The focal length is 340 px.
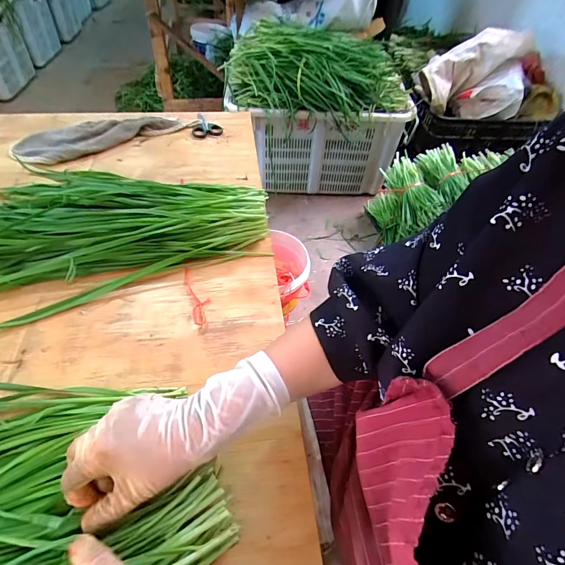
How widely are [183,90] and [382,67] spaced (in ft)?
4.22

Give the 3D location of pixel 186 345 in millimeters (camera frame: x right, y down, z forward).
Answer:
(-116, 76, 411)

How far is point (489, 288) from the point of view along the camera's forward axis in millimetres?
205

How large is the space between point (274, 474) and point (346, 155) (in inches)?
51.11

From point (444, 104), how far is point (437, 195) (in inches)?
22.53

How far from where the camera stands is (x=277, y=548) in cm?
28.6

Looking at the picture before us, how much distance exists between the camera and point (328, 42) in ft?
4.14

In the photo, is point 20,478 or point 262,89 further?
point 262,89

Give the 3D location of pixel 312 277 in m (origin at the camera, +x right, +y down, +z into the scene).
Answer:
(0.107, -0.016, 1.186)

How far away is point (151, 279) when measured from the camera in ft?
1.54

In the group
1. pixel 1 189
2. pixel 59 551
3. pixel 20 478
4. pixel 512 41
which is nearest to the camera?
pixel 59 551

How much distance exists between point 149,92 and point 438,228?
7.545 feet

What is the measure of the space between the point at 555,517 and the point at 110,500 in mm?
282

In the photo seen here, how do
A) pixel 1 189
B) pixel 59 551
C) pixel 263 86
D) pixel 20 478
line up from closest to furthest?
pixel 59 551, pixel 20 478, pixel 1 189, pixel 263 86

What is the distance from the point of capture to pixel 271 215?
4.522 feet

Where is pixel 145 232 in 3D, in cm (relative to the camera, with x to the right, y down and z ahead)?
(-18.5, -6.8, 46.3)

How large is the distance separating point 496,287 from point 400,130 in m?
1.31

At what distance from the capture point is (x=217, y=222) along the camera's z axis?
0.48 meters

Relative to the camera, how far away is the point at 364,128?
1288mm

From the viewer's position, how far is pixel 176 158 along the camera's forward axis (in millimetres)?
669

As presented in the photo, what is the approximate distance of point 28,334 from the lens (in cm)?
41.0

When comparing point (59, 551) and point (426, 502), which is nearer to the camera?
point (426, 502)

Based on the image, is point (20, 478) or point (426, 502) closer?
point (426, 502)
